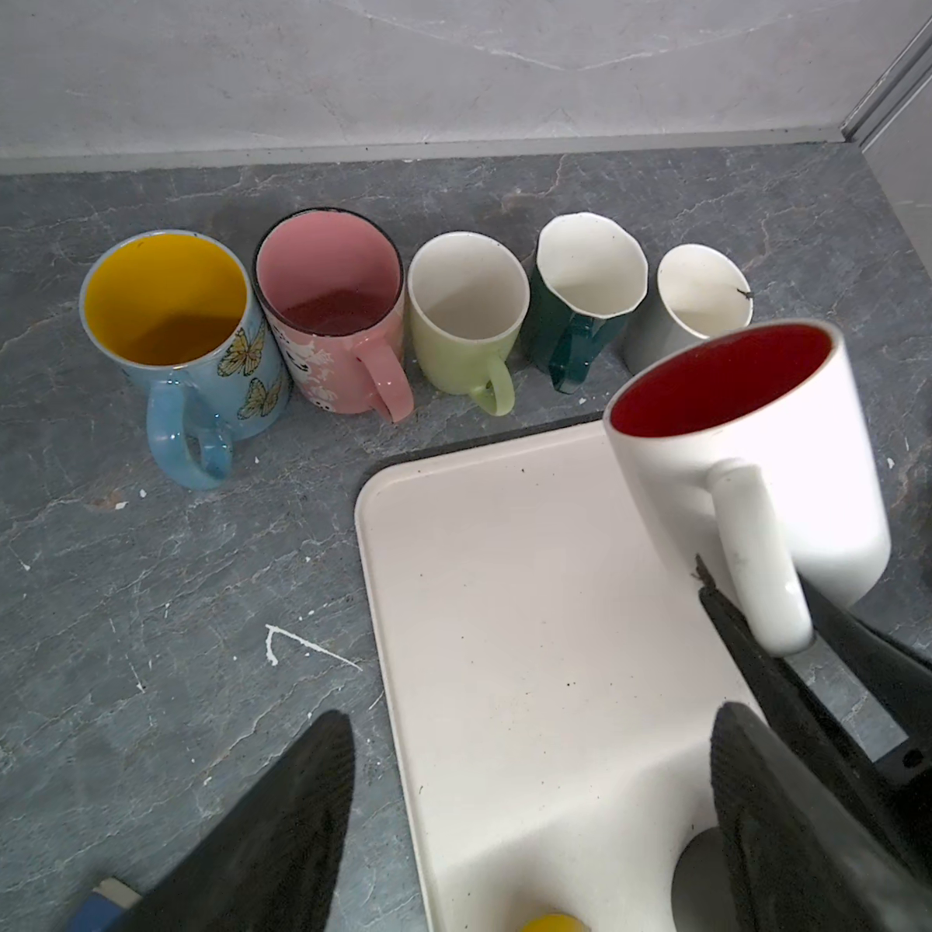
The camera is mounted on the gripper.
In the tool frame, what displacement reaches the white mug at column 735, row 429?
Right: 5.1cm, up: 3.2cm and forward: 5.8cm.
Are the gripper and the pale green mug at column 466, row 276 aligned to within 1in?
No.
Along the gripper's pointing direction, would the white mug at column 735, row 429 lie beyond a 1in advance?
Yes.
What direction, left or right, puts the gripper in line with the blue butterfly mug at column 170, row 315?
Left.
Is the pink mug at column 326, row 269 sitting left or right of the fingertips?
Left.
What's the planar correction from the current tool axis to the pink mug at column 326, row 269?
Left: 14.2cm and up: 2.7cm.
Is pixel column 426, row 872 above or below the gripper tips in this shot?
Below.
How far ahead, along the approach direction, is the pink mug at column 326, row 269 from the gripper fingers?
Roughly 30.7cm.
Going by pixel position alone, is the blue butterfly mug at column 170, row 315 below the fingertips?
No.
